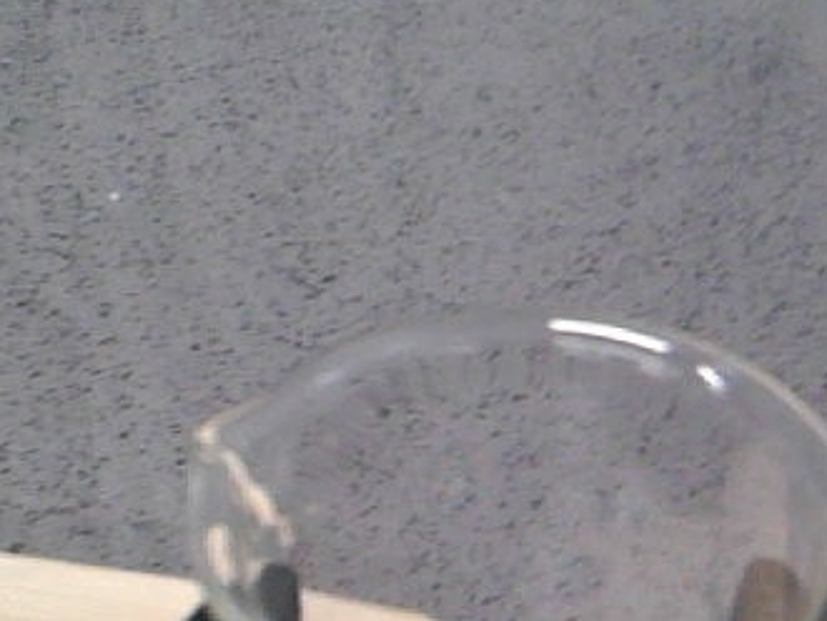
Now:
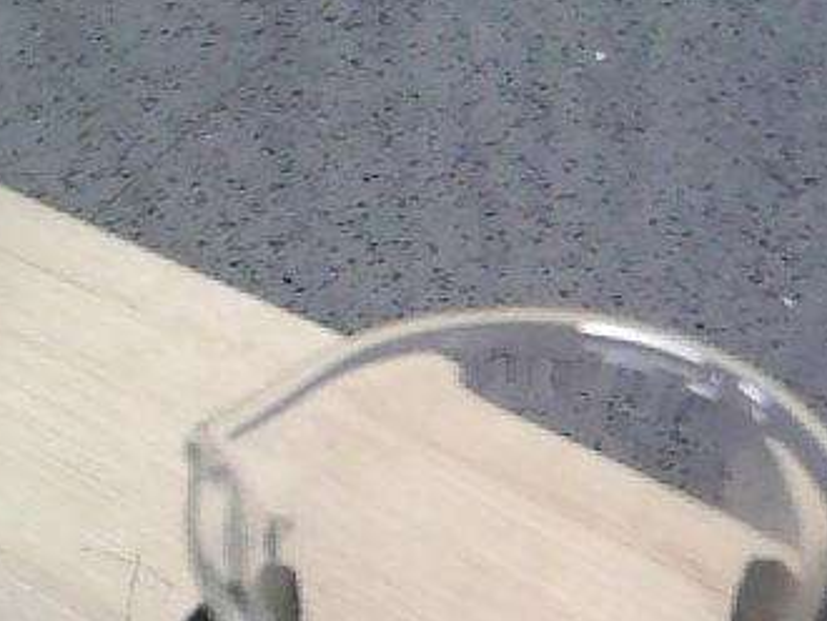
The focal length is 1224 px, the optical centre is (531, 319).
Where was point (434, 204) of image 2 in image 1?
out of view
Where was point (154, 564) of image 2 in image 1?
out of view
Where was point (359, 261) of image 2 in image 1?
out of view
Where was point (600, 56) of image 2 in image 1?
[114, 196]
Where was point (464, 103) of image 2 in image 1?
out of view
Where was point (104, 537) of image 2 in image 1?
out of view
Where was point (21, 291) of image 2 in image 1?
out of view
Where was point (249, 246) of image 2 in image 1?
out of view
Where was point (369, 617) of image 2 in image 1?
out of view
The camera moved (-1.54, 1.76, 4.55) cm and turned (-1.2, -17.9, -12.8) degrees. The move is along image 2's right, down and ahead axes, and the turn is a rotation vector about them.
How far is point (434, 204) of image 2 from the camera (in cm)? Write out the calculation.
Match in image 1: out of view, so can't triangulate
Depth ~ 33.4 cm
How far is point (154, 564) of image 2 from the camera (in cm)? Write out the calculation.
Match in image 1: out of view, so can't triangulate
Depth ~ 23.9 cm
